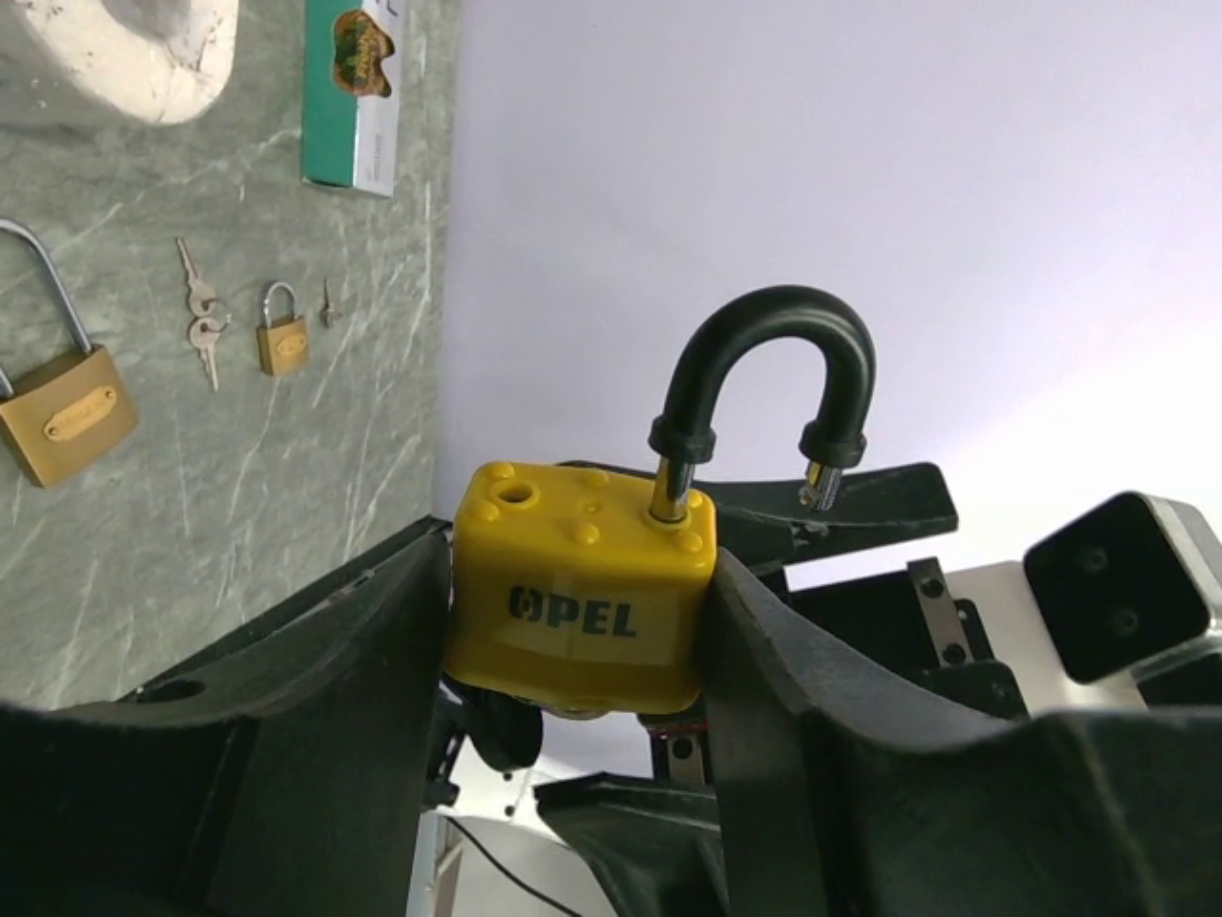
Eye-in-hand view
* **the small brass padlock located at (x=287, y=339) span (mm):** 58
* **camera proximity the key located at (x=201, y=295) vs the small brass padlock located at (x=287, y=339):** key
